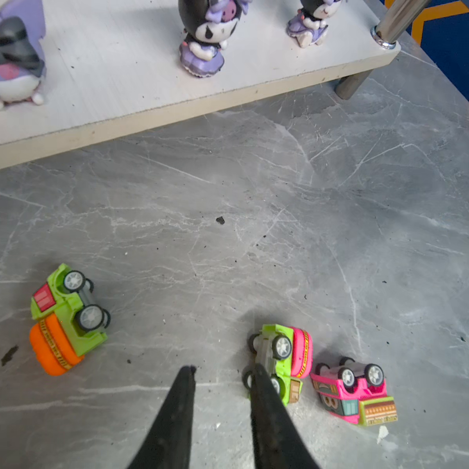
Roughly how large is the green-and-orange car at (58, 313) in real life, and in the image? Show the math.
Physical size ≈ 4.3 cm
Opposite edges: (38, 289), (89, 351)
Apparent size = sqrt((89 - 38)^2 + (351 - 289)^2) = 80 px
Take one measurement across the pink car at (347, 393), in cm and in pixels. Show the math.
Physical size ≈ 4.6 cm
Opposite edges: (321, 400), (386, 384)
Apparent size = sqrt((386 - 321)^2 + (400 - 384)^2) = 67 px
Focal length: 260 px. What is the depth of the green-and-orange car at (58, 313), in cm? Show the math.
Depth = focal length * physical size / apparent size = 260 * 4.3 / 80 = 14.0 cm
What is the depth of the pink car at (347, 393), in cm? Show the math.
Depth = focal length * physical size / apparent size = 260 * 4.6 / 67 = 17.9 cm
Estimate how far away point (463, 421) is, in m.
0.219
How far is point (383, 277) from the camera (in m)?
0.249
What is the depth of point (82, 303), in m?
0.147
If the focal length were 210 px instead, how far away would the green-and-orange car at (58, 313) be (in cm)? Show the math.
Depth = focal length * physical size / apparent size = 210 * 4.3 / 80 = 11.3 cm
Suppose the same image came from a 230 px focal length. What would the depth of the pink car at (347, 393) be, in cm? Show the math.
Depth = focal length * physical size / apparent size = 230 * 4.6 / 67 = 15.8 cm
